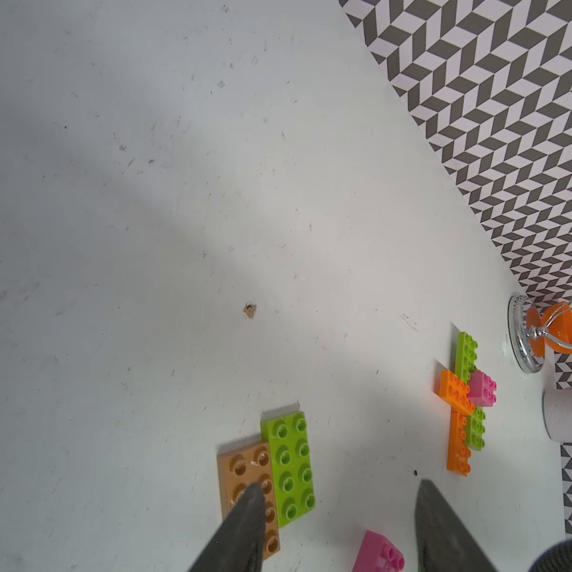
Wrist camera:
Prompt: Let me know the depth of the loose pink square studded brick seen at (377, 552). In metres, please. Number only.
Response: 0.258

Prompt: Quick one: is the loose pink square studded brick seen at (377, 552) leftward of the tool tip?
Response: no

Prompt: Would the jaws have to travel up or down in the wrist-cam image to be aimed directly at the loose pink square studded brick seen at (377, 552)?
Response: down

